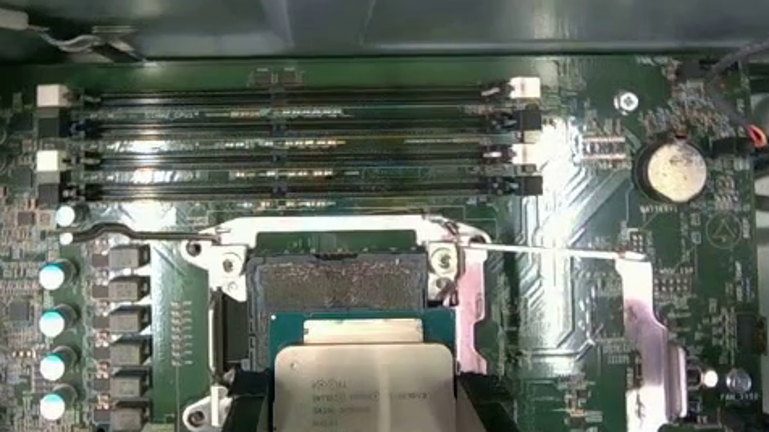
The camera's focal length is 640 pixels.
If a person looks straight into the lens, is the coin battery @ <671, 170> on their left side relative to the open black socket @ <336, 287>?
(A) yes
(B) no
A
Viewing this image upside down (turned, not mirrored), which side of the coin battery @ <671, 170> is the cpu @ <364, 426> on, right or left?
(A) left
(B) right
B
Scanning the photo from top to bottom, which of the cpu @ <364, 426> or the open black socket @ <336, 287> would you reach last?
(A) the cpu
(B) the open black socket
A
